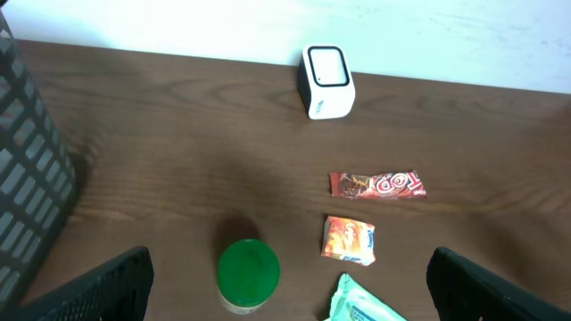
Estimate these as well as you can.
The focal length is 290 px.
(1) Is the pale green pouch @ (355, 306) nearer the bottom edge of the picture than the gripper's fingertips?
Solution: yes
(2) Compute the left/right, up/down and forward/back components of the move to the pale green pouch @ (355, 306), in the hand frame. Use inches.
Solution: right 3.3 inches, down 9.6 inches and forward 6.7 inches
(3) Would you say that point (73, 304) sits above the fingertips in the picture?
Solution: no
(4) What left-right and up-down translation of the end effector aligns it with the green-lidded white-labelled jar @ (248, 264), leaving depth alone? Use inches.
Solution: left 1.6 inches and down 6.2 inches
